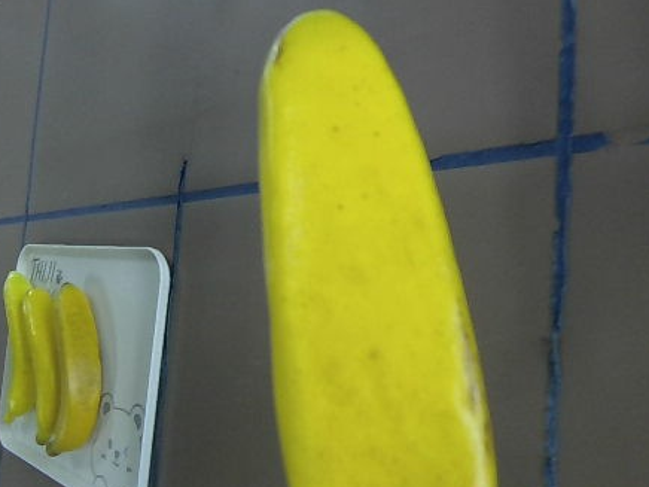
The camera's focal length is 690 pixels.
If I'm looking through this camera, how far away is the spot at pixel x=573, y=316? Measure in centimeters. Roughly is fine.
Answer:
About 37 centimeters.
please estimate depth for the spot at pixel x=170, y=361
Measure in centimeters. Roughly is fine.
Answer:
About 66 centimeters.
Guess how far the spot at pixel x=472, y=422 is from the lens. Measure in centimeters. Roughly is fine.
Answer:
About 12 centimeters.
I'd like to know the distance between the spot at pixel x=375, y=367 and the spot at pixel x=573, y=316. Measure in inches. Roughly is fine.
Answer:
About 11 inches.
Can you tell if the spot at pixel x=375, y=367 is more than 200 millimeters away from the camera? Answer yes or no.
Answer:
No.
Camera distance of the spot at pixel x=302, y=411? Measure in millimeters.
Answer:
About 115 millimeters.
